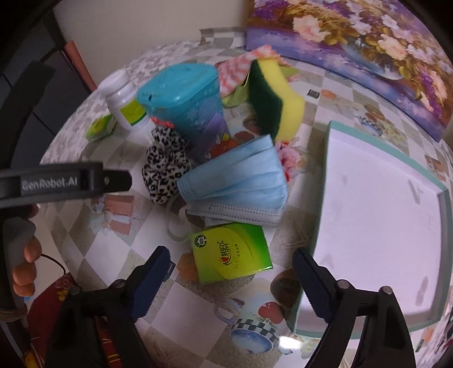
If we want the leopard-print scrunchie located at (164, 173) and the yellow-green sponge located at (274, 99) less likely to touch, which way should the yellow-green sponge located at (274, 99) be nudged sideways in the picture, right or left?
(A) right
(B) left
(A) right
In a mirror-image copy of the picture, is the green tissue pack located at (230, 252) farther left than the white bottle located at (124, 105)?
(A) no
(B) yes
(B) yes
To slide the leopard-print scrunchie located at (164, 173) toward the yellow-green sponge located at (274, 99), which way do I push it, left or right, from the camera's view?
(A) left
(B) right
(B) right
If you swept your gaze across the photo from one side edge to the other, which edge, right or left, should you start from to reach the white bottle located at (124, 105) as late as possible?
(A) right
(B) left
(A) right
